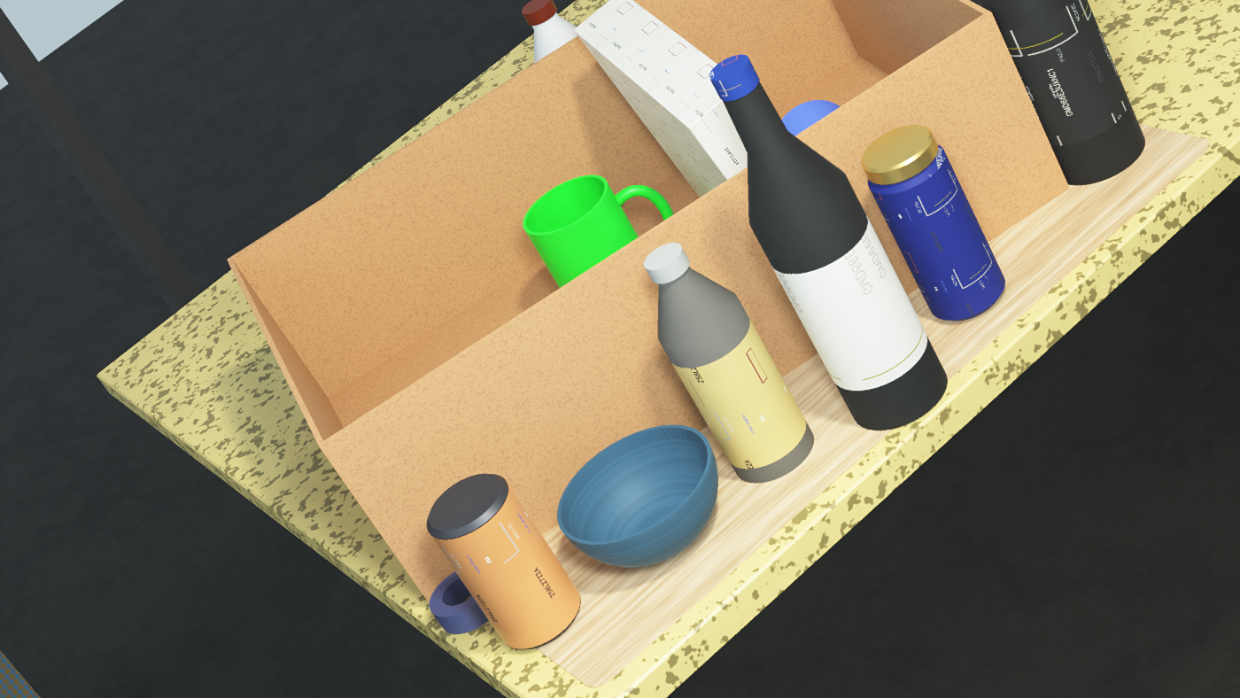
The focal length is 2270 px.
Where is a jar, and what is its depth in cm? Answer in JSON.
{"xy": [933, 223], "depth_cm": 166.9}
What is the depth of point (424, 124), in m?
2.501
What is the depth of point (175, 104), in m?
5.330
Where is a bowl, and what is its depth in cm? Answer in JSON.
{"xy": [641, 497], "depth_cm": 171.7}
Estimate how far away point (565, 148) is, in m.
2.079
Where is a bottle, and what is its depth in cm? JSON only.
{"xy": [831, 264], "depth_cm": 158.0}
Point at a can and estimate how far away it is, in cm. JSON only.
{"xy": [504, 561], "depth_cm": 160.5}
